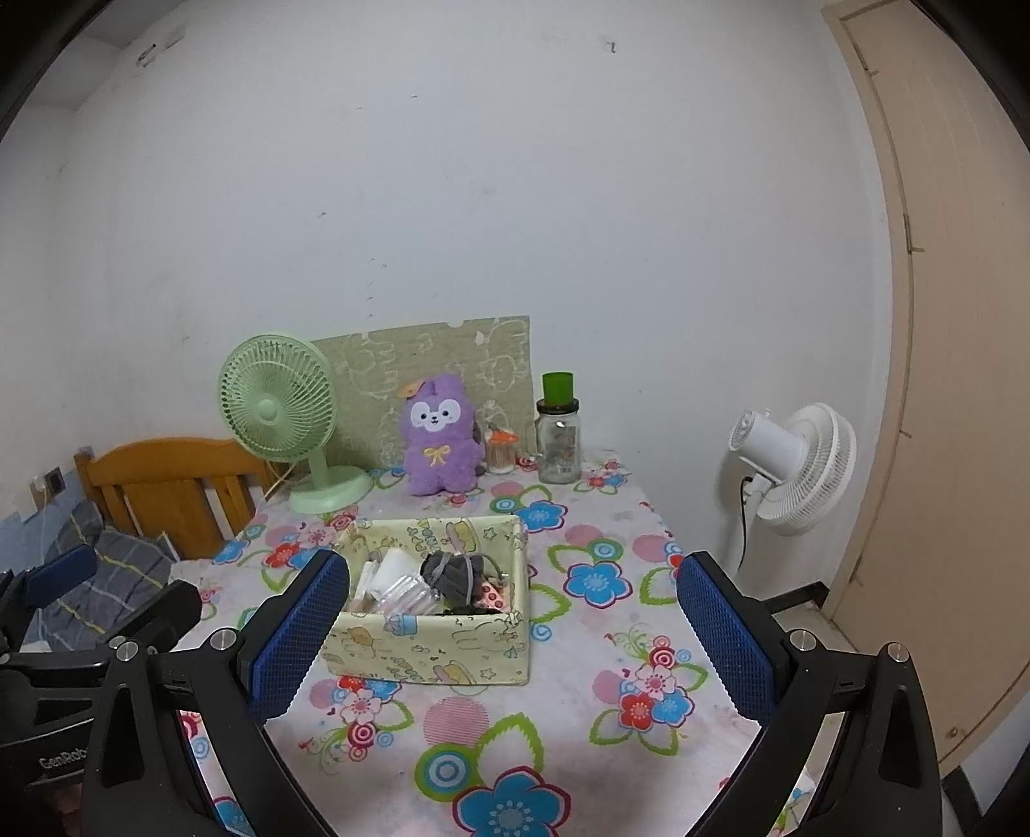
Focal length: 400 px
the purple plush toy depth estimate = 27.1 in
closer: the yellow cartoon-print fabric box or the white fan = The yellow cartoon-print fabric box
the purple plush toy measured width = 4.7 in
